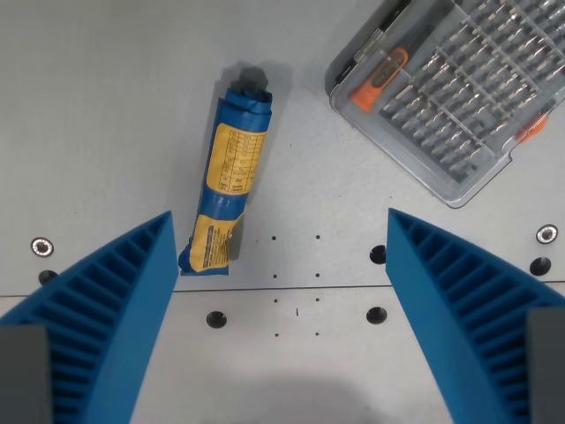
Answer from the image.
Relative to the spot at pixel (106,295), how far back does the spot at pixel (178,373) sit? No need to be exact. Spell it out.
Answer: Thirty-nine centimetres.
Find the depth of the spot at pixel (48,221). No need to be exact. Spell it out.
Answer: Forty-three centimetres.
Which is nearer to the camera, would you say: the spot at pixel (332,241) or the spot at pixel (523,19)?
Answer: The spot at pixel (523,19).
